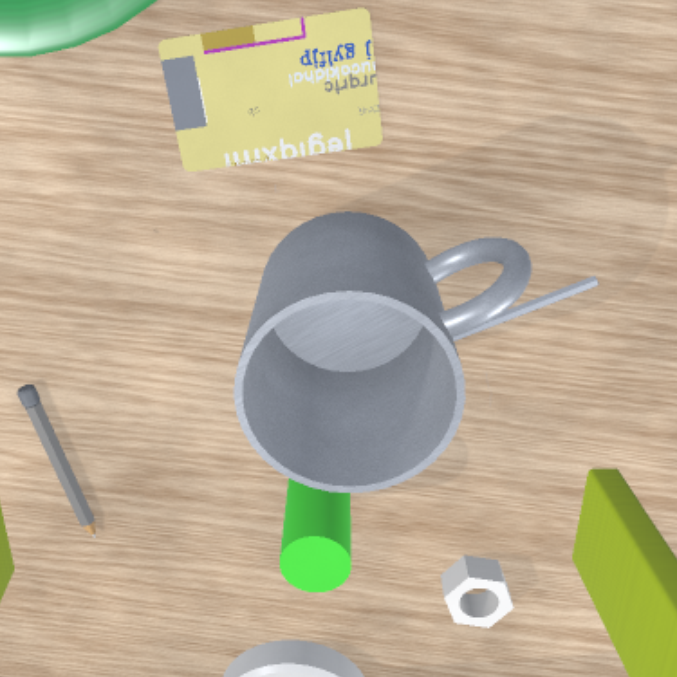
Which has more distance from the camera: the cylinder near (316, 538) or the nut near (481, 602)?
The nut, I'd say.
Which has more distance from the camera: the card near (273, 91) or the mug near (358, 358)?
The mug, I'd say.
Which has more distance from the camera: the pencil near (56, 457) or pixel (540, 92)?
The pencil near (56, 457), I'd say.
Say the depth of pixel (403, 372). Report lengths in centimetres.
Roughly 34.2 centimetres from the viewpoint.
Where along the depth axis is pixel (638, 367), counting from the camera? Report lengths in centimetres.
36.6 centimetres from the camera.
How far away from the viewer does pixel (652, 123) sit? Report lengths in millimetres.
Its depth is about 319 millimetres.
